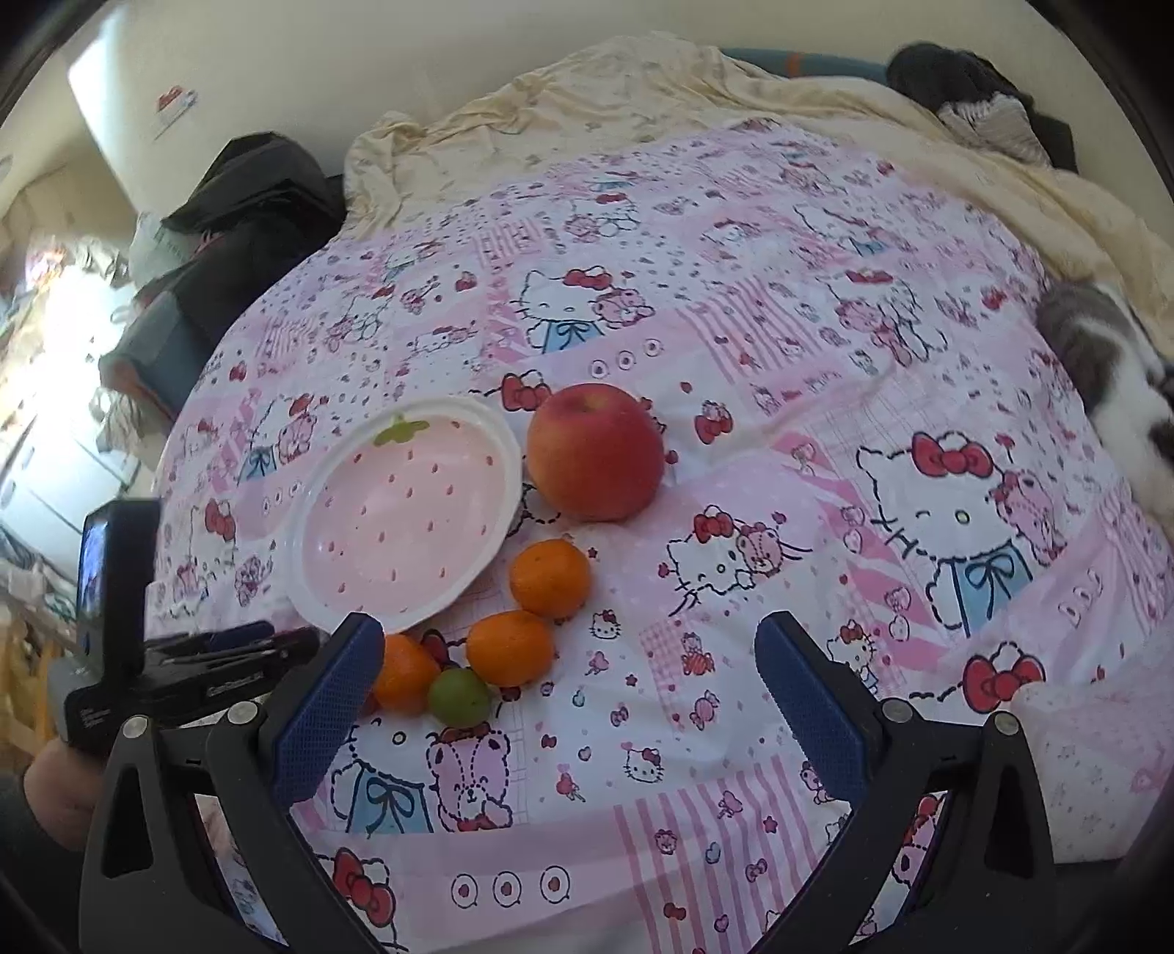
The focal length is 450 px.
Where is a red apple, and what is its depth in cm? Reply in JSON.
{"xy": [593, 445], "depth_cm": 23.9}
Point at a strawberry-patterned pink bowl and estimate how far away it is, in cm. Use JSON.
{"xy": [409, 505], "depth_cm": 32.5}
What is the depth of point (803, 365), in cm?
27.4
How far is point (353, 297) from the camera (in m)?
0.551
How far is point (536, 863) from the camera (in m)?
0.147
